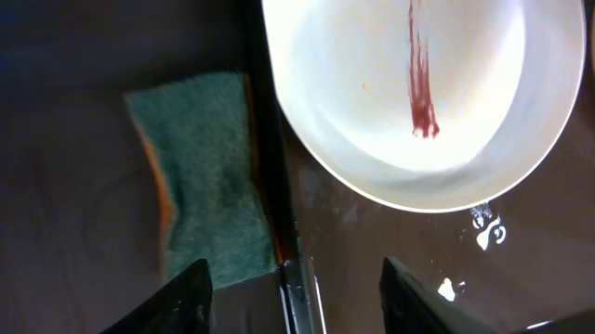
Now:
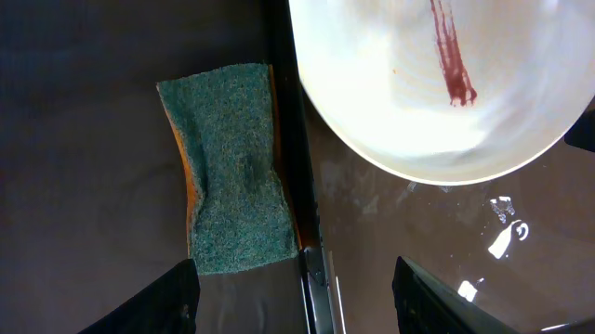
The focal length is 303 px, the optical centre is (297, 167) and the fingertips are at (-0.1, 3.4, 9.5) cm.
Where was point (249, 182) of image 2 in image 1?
[225, 197]
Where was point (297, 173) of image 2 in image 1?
[275, 184]
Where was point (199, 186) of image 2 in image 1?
[173, 202]
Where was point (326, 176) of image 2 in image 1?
[305, 185]
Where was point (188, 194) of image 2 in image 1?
[161, 209]
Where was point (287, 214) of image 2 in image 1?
[266, 228]
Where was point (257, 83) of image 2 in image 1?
[232, 93]
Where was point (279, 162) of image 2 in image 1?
[257, 174]
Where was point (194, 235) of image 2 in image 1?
[168, 252]
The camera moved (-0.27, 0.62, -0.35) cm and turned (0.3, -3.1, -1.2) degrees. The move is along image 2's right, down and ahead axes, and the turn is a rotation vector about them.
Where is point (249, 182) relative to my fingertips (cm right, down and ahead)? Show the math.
Match in image 1: (225, 197)
Lens distortion: small
With the camera's turn undone = (225, 197) rotated by (-0.3, 3.1, 1.2) degrees = (241, 197)
Shift in y = 197 − 182 = 15 px
Pixels from centre = 197 − 167 = 30 px
Depth = (focal length × move down − pixels from centre × move ahead) / shift = (303 × 0.62 − 30 × (-0.35)) / 15 = (187.86 − (-10.5)) / 15 = 198.36 / 15 = 13.2 cm
Right of the camera = (x − centre x) × depth / focal length = (249 − 297) × 13.2 / 303 = -2.1 cm
Down from the camera = (y − centre y) × depth / focal length = (182 − 167) × 13.2 / 303 = 0.7 cm
From the fingertips = (right, down, depth) − fingertips = (-2.1, 0.7, 13.2) − (-0.1, 3.4, 9.5) = (-2.0, -2.7, 3.7) cm
Between the fingers? no
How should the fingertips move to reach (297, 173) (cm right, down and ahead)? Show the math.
Match in image 1: (275, 184)
Lens distortion: small
With the camera's turn undone = (275, 184) rotated by (-0.3, 3.1, 1.2) degrees = (291, 185)
Shift in y = 185 − 173 = 12 px
Pixels from centre = 185 − 167 = 18 px
Depth = (focal length × move down − pixels from centre × move ahead) / shift = (303 × 0.62 − 18 × (-0.35)) / 12 = (187.86 − (-6.3)) / 12 = 194.16 / 12 = 16.2 cm
Right of the camera = (x − centre x) × depth / focal length = (297 − 297) × 16.2 / 303 = 0.0 cm
Down from the camera = (y − centre y) × depth / focal length = (173 − 167) × 16.2 / 303 = 0.3 cm
From the fingertips = (right, down, depth) − fingertips = (0.0, 0.3, 16.2) − (-0.1, 3.4, 9.5) = (0.1, -3.1, 6.7) cm
Between the fingers? no
